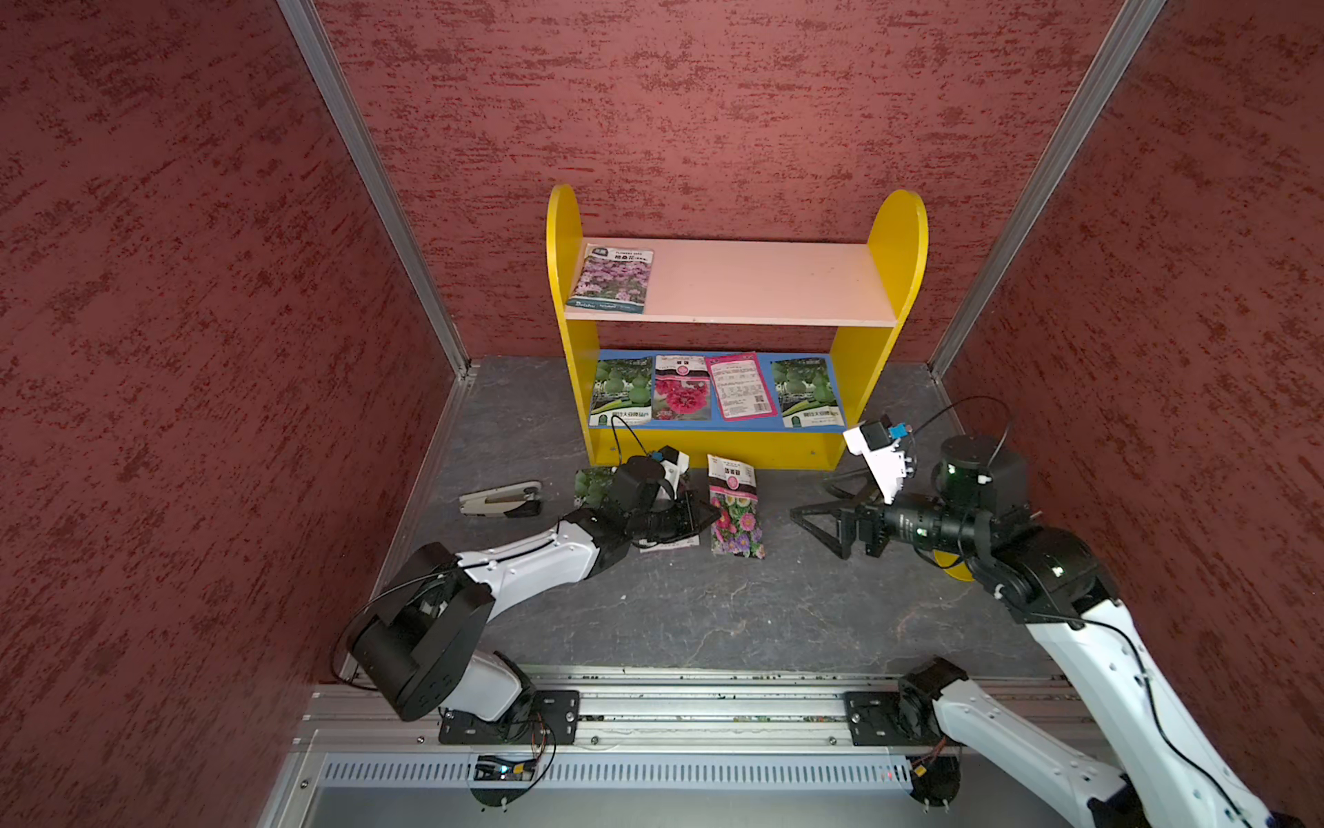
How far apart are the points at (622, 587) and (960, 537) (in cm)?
57.3
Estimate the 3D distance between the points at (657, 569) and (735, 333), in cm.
58.6
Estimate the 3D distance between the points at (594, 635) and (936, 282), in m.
0.994
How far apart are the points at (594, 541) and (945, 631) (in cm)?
63.7
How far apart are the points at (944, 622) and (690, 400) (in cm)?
58.8
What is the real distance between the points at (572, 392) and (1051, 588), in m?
0.694
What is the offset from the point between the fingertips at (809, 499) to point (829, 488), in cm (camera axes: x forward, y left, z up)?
3.0, -3.5, 0.8
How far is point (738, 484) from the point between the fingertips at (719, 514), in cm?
8.1
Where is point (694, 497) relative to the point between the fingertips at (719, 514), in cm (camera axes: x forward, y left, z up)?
-7.6, 4.4, 4.2
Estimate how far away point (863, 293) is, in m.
0.772
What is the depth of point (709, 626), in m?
0.845
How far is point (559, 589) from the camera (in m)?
0.884
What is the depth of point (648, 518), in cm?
72.1
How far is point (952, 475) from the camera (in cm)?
47.9
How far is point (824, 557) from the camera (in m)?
0.928
